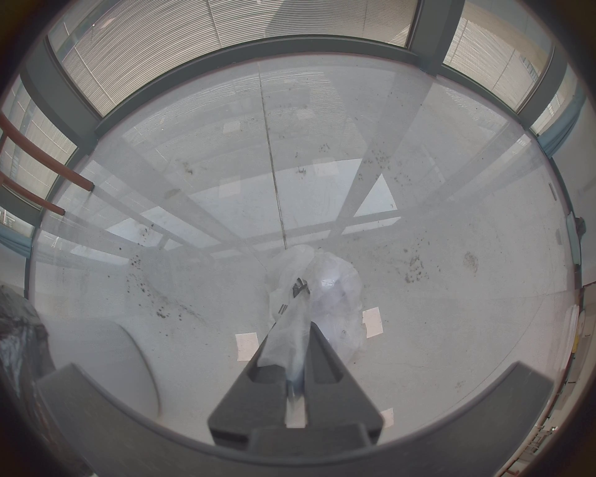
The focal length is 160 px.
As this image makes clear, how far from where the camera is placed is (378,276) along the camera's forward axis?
160 millimetres

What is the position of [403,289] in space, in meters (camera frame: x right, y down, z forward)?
(0.118, 0.055, 0.154)

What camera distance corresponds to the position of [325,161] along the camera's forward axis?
7.99 inches

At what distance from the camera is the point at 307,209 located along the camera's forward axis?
0.604 ft

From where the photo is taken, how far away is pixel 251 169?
0.20 metres

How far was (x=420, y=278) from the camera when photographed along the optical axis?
15.5 centimetres

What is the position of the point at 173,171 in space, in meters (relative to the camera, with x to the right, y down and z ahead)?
(-0.200, -0.110, 0.212)

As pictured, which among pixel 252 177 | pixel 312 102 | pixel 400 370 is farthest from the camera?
pixel 312 102

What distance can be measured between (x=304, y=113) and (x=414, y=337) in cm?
35.8

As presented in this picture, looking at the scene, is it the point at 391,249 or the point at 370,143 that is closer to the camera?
the point at 391,249

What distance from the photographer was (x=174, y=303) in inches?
6.26

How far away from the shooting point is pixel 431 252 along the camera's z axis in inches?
6.38

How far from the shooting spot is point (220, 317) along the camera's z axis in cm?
15.4

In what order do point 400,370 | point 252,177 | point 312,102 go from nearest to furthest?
point 400,370, point 252,177, point 312,102

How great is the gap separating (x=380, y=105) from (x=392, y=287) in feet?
1.10

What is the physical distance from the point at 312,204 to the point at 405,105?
33.2 cm

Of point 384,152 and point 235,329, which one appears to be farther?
point 384,152

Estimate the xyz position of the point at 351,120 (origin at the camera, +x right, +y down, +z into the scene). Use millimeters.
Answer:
(93, -202, 228)

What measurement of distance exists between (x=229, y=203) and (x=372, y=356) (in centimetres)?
24.0

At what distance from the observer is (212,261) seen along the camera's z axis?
0.17m

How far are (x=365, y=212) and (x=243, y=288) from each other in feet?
0.53

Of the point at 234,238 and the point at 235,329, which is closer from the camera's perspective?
the point at 235,329

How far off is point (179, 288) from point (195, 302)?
2.9 centimetres
